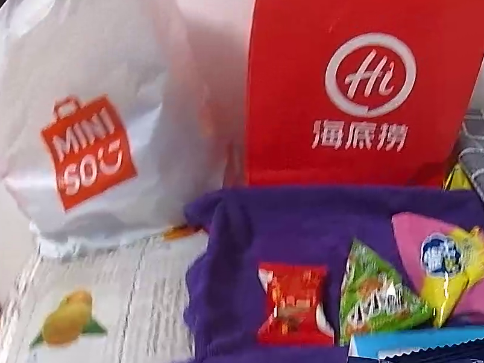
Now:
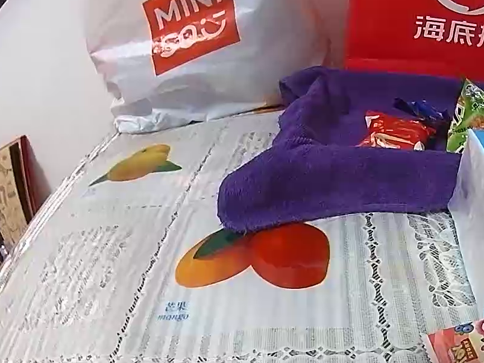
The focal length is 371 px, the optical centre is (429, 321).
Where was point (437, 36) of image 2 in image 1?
[336, 142]
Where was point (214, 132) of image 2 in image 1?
[129, 275]
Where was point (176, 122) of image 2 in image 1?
[93, 250]
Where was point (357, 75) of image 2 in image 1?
[257, 194]
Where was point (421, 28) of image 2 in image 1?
[319, 135]
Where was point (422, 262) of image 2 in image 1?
out of view
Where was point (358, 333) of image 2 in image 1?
out of view
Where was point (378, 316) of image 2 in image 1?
out of view
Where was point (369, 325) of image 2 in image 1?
out of view
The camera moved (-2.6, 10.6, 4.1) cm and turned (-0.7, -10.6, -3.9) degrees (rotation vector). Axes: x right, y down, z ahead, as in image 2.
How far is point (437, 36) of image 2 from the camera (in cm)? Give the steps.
Same point in image 1: (336, 142)
Lens distortion: too large to triangulate
Depth by eye ≈ 29.6 cm
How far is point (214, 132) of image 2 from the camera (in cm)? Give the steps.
Same point in image 1: (129, 275)
Lens distortion: too large to triangulate
Depth by eye ≈ 25.9 cm
